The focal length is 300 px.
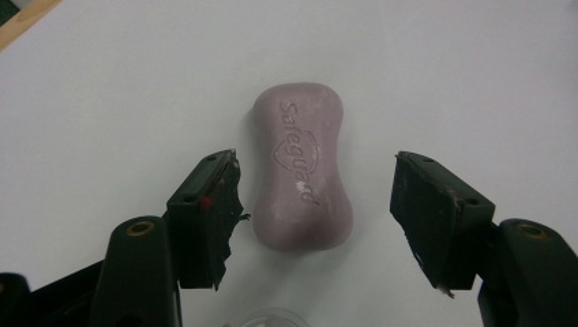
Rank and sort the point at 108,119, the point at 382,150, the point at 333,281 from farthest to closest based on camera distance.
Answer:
the point at 108,119
the point at 382,150
the point at 333,281

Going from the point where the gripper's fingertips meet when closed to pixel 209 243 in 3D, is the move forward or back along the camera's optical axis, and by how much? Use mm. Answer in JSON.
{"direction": "back", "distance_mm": 38}

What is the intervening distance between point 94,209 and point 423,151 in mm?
204

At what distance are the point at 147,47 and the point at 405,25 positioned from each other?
18.7 centimetres

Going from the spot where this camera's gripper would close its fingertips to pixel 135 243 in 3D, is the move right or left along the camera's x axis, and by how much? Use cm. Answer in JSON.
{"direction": "left", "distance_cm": 4.3}

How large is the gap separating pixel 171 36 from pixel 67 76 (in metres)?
0.08

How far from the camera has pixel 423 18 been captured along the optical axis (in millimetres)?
206

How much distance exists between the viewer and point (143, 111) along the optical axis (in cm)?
20.1

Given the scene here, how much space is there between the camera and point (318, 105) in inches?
6.26

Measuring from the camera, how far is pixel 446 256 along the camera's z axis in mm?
74

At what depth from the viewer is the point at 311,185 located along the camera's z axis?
14.4cm

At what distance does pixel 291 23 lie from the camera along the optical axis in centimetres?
21.4

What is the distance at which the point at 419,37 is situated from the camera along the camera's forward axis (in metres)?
0.20

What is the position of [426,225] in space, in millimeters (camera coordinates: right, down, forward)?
(39, 18, 84)

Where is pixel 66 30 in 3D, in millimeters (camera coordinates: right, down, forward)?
(-174, -104, 229)

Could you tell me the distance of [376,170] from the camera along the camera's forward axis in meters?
0.17

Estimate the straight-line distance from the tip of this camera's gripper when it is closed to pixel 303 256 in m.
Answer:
0.07

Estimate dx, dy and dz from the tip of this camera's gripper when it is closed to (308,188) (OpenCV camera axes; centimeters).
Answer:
(0.0, 0.5, 3.1)

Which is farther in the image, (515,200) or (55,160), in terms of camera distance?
(55,160)

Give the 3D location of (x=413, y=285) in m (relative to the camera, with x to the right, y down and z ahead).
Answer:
(0.065, 0.064, 0.155)

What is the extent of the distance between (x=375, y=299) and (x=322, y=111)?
0.10 metres

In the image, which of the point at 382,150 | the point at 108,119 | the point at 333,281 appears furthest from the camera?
the point at 108,119

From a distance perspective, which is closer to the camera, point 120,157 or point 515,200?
point 515,200

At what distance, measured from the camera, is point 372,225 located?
0.544ft

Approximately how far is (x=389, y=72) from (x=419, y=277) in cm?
12.6

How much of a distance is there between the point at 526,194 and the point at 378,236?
87 millimetres

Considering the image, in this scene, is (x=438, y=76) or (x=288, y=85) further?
(x=438, y=76)
